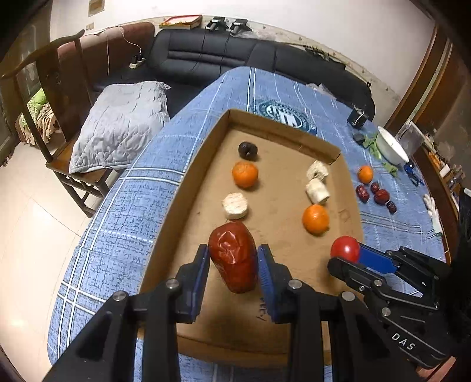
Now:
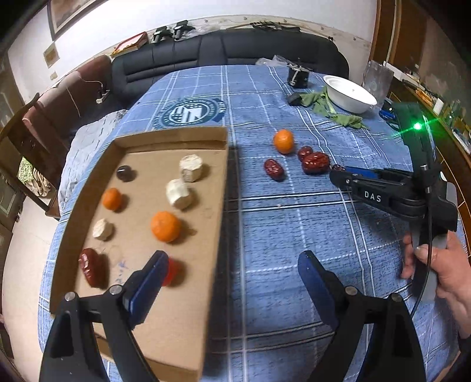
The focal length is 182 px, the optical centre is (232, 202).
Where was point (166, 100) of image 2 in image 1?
[254, 93]
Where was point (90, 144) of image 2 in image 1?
[124, 105]
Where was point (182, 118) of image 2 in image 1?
[280, 118]
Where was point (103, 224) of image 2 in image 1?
[243, 200]
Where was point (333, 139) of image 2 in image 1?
[384, 181]
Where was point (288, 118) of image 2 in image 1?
[357, 154]
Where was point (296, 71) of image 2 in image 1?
[360, 115]
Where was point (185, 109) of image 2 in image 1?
[280, 111]
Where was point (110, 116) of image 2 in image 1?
[147, 84]
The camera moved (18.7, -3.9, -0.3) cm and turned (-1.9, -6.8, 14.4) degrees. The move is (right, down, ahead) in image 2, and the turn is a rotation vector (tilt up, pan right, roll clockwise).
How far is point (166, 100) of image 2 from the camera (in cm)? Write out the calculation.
Match in image 1: (254, 93)
Lens distortion: too large to triangulate
Estimated depth ≈ 36.7 cm
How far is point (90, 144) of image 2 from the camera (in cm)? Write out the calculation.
Match in image 1: (124, 105)
Lens distortion: too large to triangulate
Estimated depth ≈ 58.9 cm
